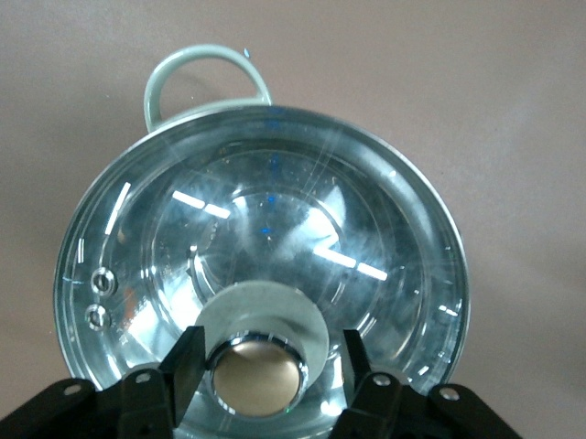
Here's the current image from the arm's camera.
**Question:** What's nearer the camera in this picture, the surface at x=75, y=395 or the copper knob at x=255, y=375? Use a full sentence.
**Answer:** Measured from the camera, the closer of the surface at x=75, y=395 and the copper knob at x=255, y=375 is the surface at x=75, y=395.

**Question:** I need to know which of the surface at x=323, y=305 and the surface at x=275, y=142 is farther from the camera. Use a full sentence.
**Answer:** Checking the surface at x=323, y=305 against the surface at x=275, y=142, the farther from the camera turns out to be the surface at x=323, y=305.

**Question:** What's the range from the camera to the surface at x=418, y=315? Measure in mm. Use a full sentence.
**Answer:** By my estimate, the surface at x=418, y=315 is 203 mm from the camera.

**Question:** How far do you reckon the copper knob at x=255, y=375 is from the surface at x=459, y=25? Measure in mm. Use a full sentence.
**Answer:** In the real scene, the copper knob at x=255, y=375 and the surface at x=459, y=25 are separated by 322 mm, point to point.

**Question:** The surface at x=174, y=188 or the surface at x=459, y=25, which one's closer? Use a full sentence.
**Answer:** Comparing how far the surface at x=459, y=25 and the surface at x=174, y=188 are from the camera, the nearer is the surface at x=174, y=188.

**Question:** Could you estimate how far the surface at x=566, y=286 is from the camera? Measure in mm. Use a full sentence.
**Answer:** In camera coordinates, the surface at x=566, y=286 has a depth of 352 mm.

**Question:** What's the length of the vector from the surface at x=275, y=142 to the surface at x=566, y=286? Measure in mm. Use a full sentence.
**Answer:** The segment joining the surface at x=275, y=142 and the surface at x=566, y=286 has a length of 342 mm.

